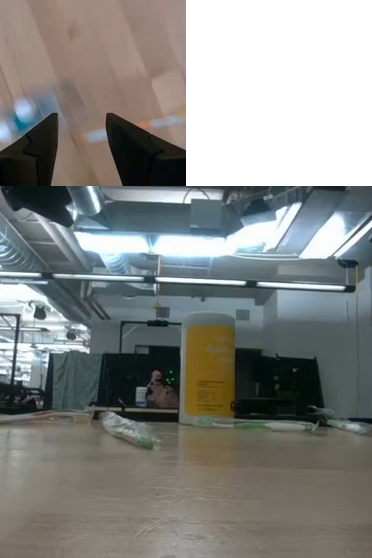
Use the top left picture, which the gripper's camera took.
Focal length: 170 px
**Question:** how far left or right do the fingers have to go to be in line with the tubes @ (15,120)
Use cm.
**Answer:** Left: 11.2 centimeters.

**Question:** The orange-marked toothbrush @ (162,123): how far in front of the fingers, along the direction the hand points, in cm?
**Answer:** About 13.7 centimeters.

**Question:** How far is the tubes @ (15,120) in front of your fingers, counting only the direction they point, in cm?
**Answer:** About 18.4 centimeters.

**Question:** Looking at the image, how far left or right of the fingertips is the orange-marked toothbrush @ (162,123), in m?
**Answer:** Right: 0.139 meters.

